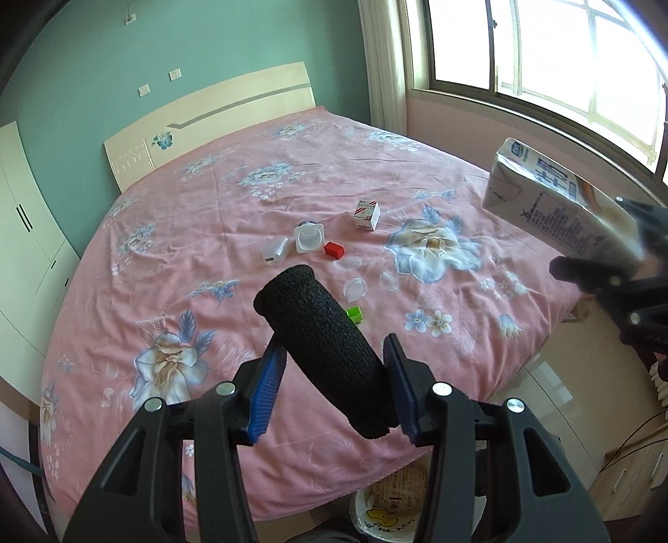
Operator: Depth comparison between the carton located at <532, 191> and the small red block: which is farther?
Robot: small red block
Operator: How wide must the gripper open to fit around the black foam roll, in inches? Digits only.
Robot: 1.2
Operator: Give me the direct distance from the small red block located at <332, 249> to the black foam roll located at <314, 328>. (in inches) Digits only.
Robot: 17.6
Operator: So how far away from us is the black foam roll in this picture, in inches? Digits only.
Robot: 4.0
